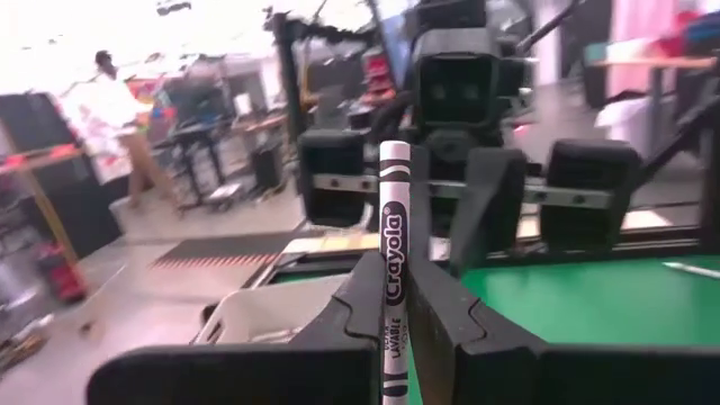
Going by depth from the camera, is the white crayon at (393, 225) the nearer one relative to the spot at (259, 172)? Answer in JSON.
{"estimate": true}

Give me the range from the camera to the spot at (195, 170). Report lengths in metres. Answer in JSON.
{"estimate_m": 4.37}

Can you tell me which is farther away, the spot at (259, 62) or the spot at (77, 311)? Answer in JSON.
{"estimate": "spot at (259, 62)"}

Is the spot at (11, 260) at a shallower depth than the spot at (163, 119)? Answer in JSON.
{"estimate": true}

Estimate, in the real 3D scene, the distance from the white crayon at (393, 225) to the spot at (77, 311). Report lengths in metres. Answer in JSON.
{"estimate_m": 3.24}

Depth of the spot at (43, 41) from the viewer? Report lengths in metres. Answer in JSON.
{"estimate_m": 3.89}

